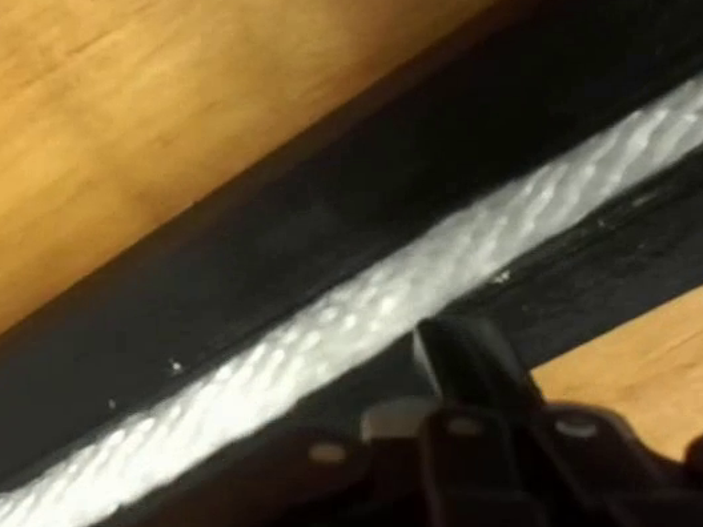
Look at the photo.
> How far off is point (292, 455) from whoever took this picture? Roughly is fine. Answer in a sentence.
It's about 117 mm away.
> From the camera, how far is point (257, 350)? Roughly is fine. Tell me briefly.
205 mm or so.
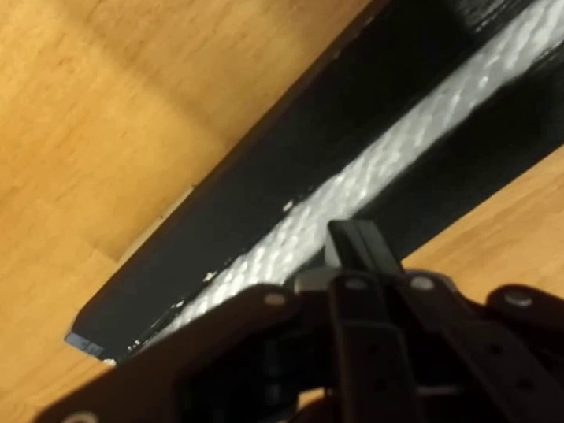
> How far off is point (531, 57) from whoever took this picture? Roughly is fine. Answer in a sentence.
It's about 157 mm away.
> From the camera, how far is point (280, 123)? Roughly is fine. Tell me briefly.
175 mm or so.
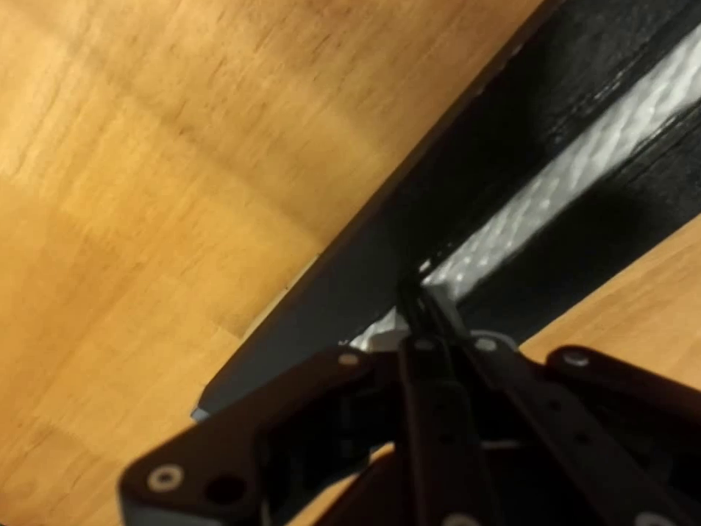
> How far off is point (122, 119) from whoever took this picture? Roughly is fine. Answer in a sentence.
It's about 209 mm away.
> From the camera, how far is point (107, 174)? Roughly is fine. Tell me briefly.
223 mm or so.
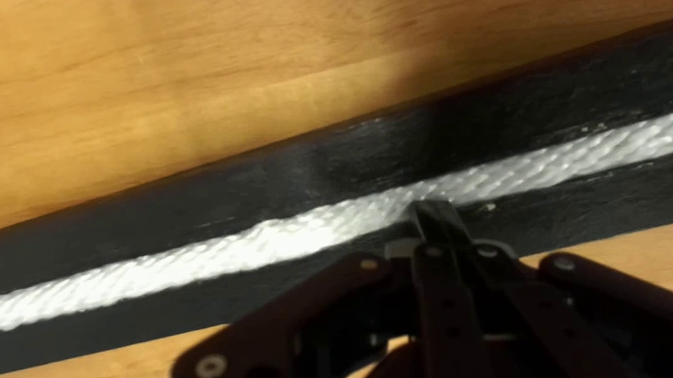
> How far off is point (410, 251) from whoever took this picture? Roughly is fine. Answer in a sentence.
It's about 141 mm away.
> From the camera, how far is point (202, 157)? Roughly is fine. Tell me briefly.
236 mm or so.
